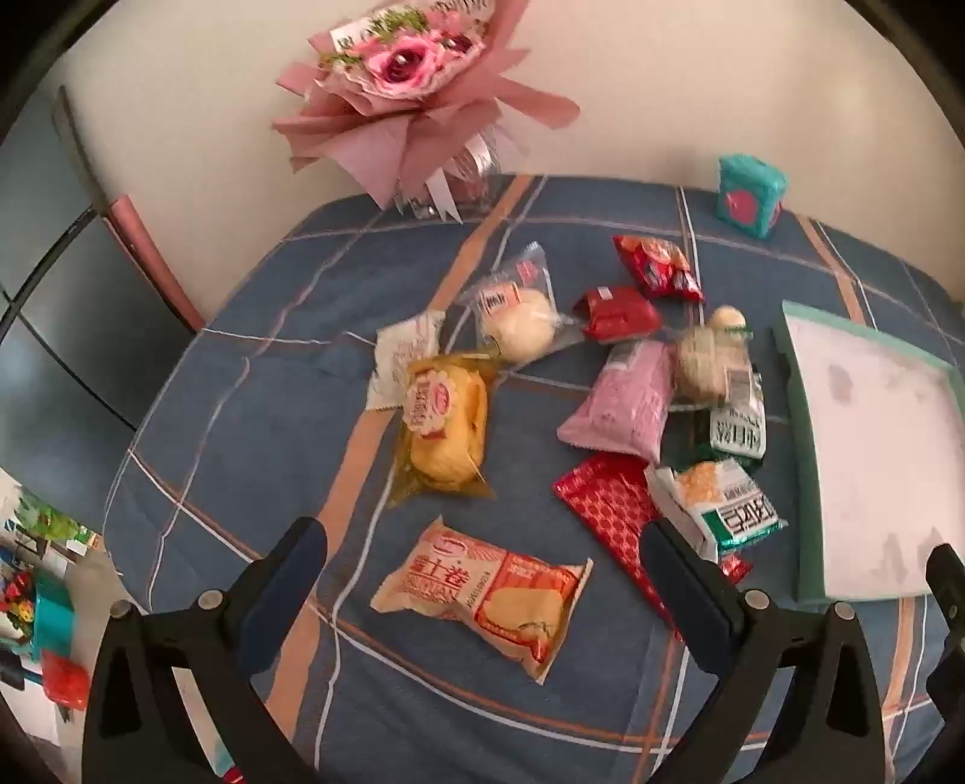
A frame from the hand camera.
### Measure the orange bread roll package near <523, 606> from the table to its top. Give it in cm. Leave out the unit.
3.5

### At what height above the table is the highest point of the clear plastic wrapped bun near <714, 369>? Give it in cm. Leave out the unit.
4.3

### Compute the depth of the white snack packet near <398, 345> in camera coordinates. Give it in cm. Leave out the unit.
28.6

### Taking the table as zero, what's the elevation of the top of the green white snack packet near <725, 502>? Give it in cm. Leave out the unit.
4.2

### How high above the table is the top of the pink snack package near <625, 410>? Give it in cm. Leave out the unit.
3.3

